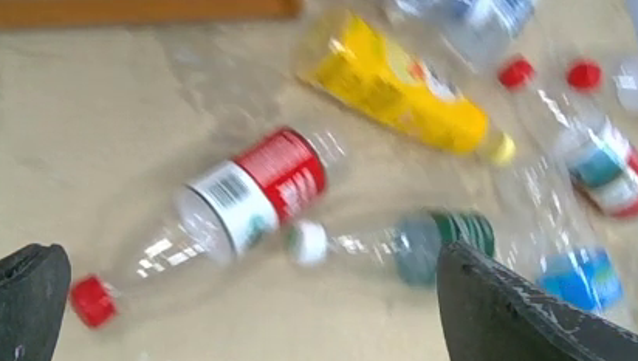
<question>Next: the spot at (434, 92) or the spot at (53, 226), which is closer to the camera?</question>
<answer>The spot at (53, 226).</answer>
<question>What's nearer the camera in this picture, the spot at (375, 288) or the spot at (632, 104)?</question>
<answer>The spot at (375, 288).</answer>
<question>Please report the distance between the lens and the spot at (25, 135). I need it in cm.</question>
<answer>Approx. 45.1 cm.</answer>
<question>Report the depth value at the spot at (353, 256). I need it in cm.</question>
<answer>Approx. 55.6 cm.</answer>
